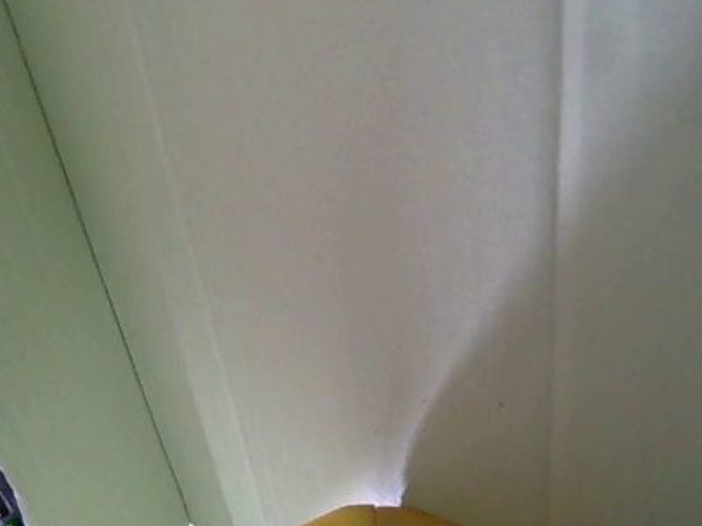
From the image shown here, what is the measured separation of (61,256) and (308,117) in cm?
10.1

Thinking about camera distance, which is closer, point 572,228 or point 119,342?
point 572,228

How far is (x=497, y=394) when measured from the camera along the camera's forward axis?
2.64 inches

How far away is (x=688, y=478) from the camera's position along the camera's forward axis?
2.13 inches

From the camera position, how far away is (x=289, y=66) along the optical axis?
73 mm

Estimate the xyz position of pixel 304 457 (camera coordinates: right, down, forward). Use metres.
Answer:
(-0.007, 0.031, 0.108)

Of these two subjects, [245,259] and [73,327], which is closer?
[245,259]

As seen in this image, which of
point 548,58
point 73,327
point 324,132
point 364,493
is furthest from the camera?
point 73,327

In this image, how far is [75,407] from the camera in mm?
163

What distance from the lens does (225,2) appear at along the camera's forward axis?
77 mm

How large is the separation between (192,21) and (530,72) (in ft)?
0.162

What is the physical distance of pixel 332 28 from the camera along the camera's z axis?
0.065 m

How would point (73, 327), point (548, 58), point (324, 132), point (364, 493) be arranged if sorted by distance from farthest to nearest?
point (73, 327)
point (364, 493)
point (324, 132)
point (548, 58)

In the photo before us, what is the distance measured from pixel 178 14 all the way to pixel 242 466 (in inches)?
3.31

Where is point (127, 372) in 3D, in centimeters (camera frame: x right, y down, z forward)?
(-5.5, 2.7, 16.9)

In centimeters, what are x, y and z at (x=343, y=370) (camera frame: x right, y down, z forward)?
(-0.1, 1.4, 8.8)

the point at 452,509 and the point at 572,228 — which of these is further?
the point at 452,509

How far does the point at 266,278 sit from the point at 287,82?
31mm

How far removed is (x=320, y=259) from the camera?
0.270 ft

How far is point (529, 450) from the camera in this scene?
0.067m

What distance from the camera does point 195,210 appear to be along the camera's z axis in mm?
105
